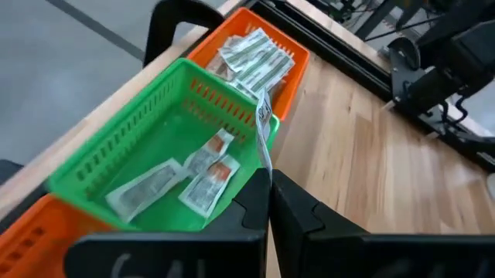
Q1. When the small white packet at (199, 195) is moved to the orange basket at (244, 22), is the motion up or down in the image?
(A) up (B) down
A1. (A)

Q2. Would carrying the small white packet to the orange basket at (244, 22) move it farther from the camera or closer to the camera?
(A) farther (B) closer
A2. (A)

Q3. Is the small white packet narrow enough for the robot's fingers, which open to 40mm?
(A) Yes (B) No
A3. (A)

